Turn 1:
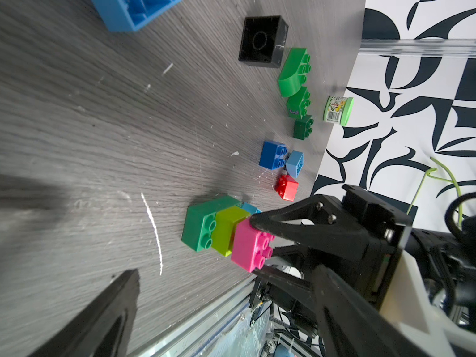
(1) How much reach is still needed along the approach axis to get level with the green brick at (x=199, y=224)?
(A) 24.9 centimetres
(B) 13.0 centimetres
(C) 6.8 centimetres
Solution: C
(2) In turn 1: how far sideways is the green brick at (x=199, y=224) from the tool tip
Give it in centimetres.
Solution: 1.9 centimetres left
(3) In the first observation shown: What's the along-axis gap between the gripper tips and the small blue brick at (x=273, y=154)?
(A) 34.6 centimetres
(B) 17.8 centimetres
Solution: B
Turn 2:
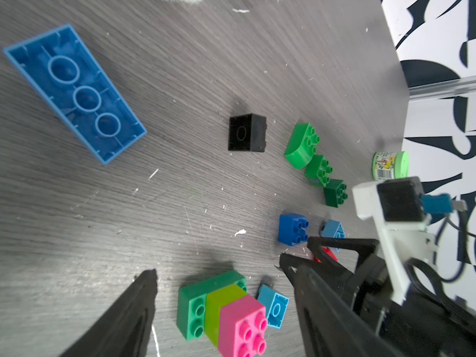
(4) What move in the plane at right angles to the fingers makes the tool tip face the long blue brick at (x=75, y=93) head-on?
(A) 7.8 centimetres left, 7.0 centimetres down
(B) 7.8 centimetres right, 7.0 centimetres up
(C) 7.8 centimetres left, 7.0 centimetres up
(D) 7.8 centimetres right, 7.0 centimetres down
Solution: C
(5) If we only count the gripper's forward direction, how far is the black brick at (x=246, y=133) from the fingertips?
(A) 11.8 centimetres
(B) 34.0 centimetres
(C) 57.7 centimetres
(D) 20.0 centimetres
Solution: A
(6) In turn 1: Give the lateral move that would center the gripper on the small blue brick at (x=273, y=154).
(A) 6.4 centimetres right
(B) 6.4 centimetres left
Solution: A
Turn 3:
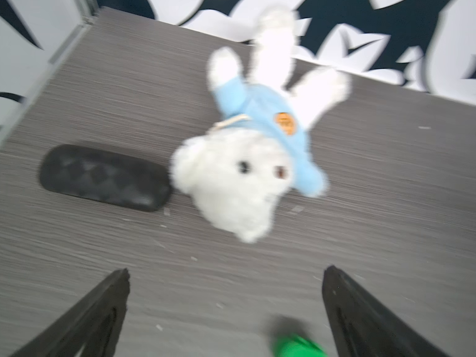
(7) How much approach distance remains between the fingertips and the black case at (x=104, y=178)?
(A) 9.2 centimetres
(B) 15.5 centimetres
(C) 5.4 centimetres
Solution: B
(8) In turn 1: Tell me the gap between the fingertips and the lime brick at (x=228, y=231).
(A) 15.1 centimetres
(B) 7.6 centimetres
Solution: B
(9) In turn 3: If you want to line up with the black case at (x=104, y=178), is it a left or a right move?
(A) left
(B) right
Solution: A
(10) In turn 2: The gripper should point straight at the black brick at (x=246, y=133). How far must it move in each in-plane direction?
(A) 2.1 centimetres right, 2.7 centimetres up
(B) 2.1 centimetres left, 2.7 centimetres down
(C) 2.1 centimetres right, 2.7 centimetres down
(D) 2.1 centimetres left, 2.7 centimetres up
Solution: A
